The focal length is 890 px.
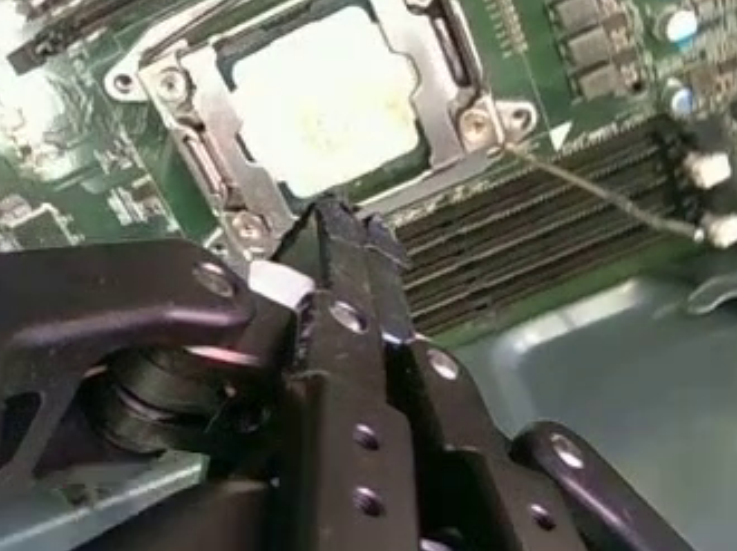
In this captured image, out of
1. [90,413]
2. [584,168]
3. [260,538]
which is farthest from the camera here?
[584,168]

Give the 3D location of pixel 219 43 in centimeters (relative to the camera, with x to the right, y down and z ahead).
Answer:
(-3.9, -6.0, 22.9)

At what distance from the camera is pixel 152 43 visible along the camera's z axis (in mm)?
230

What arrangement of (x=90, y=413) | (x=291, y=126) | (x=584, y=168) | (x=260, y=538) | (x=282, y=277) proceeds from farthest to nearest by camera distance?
(x=584, y=168) > (x=291, y=126) > (x=282, y=277) > (x=90, y=413) > (x=260, y=538)

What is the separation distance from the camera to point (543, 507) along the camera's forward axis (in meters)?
0.10

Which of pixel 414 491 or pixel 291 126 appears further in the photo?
pixel 291 126

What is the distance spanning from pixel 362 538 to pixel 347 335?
0.149 ft

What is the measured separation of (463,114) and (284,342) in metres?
0.14

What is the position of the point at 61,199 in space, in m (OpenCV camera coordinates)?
(-0.088, -0.022, 0.249)

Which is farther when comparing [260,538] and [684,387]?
[684,387]

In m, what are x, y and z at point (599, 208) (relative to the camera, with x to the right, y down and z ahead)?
(0.067, -0.019, 0.267)

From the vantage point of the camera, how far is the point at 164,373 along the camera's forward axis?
104 millimetres

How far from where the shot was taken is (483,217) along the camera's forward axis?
262 mm

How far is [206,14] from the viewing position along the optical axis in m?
0.23

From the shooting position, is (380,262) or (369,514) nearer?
(369,514)

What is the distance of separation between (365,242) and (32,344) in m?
0.08

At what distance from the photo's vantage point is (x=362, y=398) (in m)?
0.10

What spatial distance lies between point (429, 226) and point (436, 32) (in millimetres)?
57

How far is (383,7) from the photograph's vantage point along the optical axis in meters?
0.23

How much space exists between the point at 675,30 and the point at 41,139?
17.1 cm

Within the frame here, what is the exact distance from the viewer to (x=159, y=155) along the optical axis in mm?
246

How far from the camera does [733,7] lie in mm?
245

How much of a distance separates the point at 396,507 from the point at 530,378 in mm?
188
